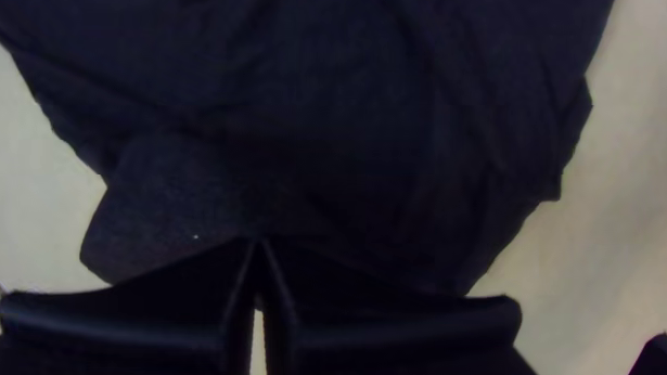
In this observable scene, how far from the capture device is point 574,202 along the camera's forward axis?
0.636 ft

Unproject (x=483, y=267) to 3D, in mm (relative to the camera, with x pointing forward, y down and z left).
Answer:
(198, 46, -86)

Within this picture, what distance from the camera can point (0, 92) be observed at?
218 mm

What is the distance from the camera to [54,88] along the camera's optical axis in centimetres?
20.6

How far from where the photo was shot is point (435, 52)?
0.562 ft

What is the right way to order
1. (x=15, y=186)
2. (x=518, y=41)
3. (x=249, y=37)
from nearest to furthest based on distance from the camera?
(x=518, y=41), (x=249, y=37), (x=15, y=186)

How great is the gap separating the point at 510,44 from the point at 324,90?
0.334 feet

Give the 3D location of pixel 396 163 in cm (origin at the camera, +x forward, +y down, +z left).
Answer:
(19.5, -1.2, -3.3)

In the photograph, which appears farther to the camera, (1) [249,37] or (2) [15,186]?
(2) [15,186]

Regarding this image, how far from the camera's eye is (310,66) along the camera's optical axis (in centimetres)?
19.0

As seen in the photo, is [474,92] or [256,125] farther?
[256,125]

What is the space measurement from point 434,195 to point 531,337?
0.434ft

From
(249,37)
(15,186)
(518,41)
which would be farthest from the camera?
(15,186)

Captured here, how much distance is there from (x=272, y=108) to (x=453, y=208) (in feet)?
0.364

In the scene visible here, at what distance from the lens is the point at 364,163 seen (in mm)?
198

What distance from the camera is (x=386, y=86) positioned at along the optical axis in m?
0.187

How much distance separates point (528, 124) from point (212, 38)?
0.179 metres

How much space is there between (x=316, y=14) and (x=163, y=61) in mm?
95

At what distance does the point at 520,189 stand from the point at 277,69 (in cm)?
14.8

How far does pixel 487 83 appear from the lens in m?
0.171

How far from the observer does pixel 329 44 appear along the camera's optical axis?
18.7cm

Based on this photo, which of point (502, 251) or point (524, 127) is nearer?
point (524, 127)

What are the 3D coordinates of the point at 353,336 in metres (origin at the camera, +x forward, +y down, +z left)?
(0.040, 0.017, -0.003)
